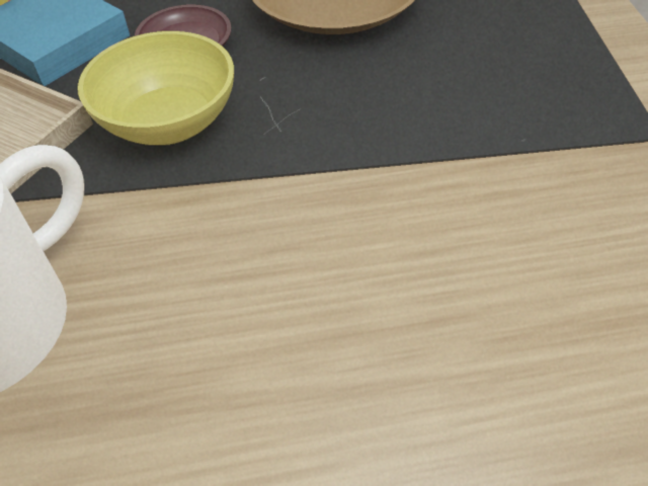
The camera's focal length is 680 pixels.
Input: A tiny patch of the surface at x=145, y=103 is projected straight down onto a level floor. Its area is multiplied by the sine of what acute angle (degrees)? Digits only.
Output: 90
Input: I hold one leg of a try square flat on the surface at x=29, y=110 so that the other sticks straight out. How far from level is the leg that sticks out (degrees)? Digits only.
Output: 90
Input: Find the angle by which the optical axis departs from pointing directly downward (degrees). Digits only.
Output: 39
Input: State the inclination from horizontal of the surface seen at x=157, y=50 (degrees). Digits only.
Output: 68
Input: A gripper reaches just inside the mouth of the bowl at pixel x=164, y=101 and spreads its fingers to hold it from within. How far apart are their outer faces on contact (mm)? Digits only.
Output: 82
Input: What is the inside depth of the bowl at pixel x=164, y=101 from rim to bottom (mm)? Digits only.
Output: 27
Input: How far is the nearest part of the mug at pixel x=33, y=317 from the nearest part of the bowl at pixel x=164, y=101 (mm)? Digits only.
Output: 39
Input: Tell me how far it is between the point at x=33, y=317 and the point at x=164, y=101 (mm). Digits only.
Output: 168
